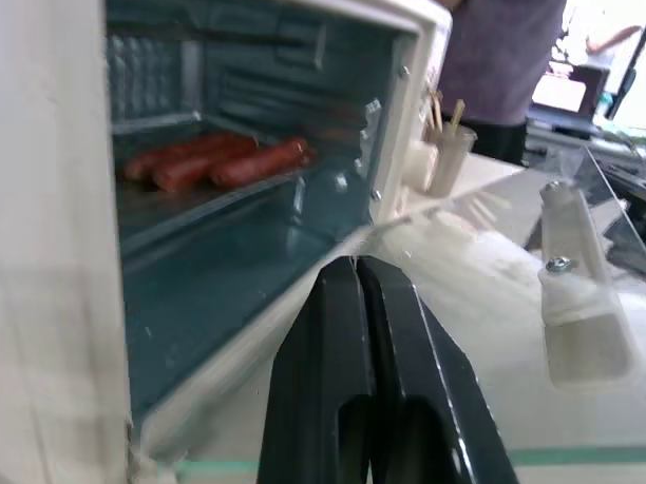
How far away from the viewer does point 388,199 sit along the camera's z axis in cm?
41.3

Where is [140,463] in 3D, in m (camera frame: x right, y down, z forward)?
(-0.077, 0.094, 0.174)

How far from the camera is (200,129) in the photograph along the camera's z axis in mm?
450

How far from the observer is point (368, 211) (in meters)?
0.412

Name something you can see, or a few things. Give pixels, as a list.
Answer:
- person (495, 52)

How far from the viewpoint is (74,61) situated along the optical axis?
0.354ft

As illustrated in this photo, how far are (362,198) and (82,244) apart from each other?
1.018 ft

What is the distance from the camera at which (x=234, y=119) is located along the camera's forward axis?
0.449m

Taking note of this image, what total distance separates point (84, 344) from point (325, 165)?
0.309 m

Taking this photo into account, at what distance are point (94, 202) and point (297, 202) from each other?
286mm

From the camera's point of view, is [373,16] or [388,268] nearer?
[388,268]

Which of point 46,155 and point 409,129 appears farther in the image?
point 409,129

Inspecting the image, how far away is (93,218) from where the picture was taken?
0.123 meters

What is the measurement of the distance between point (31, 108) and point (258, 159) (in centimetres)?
24.8

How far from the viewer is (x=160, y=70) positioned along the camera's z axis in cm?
41.6

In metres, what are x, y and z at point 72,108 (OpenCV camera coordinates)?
(-0.068, -0.037, 0.113)

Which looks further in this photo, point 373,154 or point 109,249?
point 373,154

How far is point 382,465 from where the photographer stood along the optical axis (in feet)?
0.211
